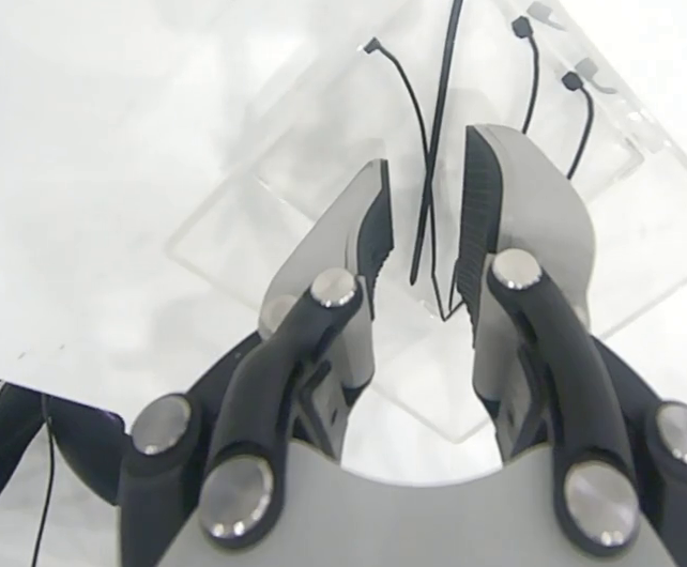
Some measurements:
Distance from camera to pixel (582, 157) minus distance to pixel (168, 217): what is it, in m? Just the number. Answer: -0.027
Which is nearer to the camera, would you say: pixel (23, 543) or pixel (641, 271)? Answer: pixel (641, 271)
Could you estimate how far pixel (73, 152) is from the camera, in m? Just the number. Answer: 0.145
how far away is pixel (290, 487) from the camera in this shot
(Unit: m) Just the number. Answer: 0.069
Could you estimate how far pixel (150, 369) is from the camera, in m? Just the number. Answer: 0.195
